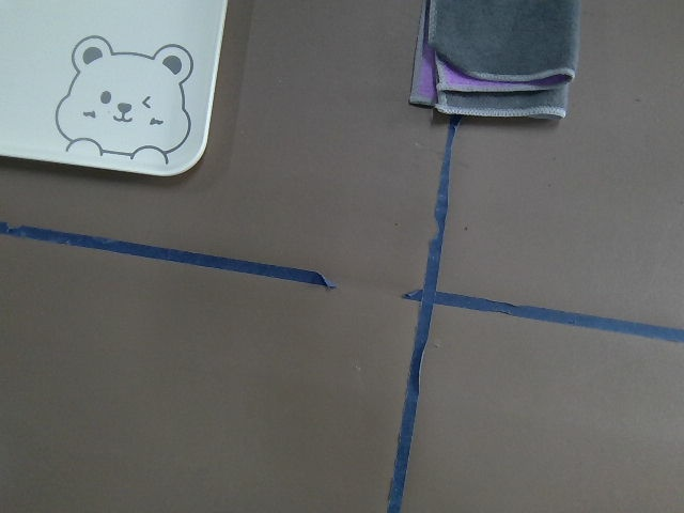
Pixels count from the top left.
[request] From where this photo was taken, how far away is the point at 213,120? I need it in cm. Round it.
[reply] approximately 40 cm
[request] From where this photo was taken, how far away is the point at 97,261? I need it in cm. Round it.
[reply] approximately 40 cm
[request] From where this photo was taken, how far away is the point at 610,496? I need it in cm. Round it.
[reply] approximately 38 cm
[request] From where this photo was taken, how far away is the point at 476,177? I need it in cm. Round it.
[reply] approximately 39 cm
[request] From where this photo was taken, how far away is the point at 43,188? I need it in cm. Round it.
[reply] approximately 41 cm
[request] From where this photo was taken, how far away is the point at 631,455? I need it in cm. Round it.
[reply] approximately 38 cm
[request] The point at 315,473 closer than 80 cm to the lens? True or false?
[reply] true
[request] how far apart the point at 315,473 and the point at 631,455
I need it in cm. Round it.
[reply] approximately 24 cm
